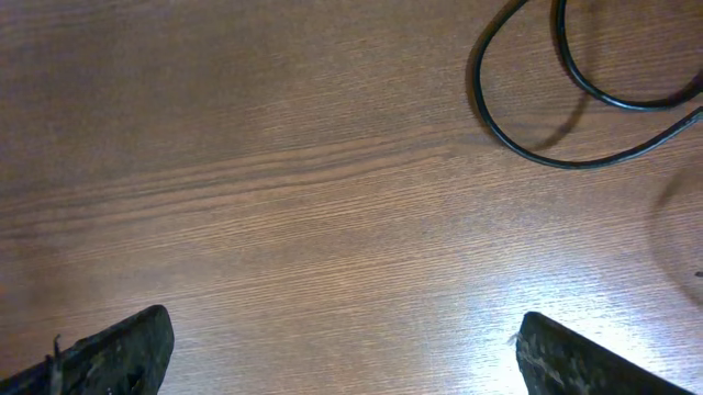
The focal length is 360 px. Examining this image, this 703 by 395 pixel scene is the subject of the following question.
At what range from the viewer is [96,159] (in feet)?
0.973

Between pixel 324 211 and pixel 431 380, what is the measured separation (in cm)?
15.7

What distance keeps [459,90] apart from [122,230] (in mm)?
298

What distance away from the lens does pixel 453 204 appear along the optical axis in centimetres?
27.7

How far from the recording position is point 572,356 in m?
0.073

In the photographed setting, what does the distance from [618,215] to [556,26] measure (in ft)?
0.502

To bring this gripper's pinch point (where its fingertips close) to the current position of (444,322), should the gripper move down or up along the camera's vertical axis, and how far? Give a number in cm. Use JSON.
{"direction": "down", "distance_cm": 6.3}

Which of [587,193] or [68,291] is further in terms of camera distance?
[68,291]

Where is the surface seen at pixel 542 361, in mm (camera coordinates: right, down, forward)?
(46, 39, 83)

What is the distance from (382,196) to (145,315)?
0.213 m

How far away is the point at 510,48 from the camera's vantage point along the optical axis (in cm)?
27.5

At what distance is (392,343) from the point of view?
0.920 ft

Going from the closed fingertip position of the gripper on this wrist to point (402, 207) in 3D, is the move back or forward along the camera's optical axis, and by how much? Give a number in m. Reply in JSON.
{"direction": "forward", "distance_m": 0.185}

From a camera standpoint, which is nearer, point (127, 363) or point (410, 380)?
point (127, 363)

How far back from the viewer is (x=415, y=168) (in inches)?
11.00

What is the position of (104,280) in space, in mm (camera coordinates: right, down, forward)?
(-204, 70, 296)

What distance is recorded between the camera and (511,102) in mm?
275

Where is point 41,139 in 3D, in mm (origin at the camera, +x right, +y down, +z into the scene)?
(-261, -48, 300)

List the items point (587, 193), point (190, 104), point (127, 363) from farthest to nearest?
point (190, 104) > point (587, 193) > point (127, 363)

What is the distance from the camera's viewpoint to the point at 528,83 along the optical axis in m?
0.274

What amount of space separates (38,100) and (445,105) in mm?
340

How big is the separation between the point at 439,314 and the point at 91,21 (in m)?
0.376

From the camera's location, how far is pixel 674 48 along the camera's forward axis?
0.267 meters

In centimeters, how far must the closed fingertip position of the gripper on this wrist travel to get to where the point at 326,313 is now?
19.9

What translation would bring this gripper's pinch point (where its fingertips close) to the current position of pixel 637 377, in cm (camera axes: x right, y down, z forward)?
(5.0, -0.3, -3.4)

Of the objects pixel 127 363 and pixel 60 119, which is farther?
pixel 60 119

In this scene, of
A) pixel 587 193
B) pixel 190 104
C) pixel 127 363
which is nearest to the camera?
pixel 127 363
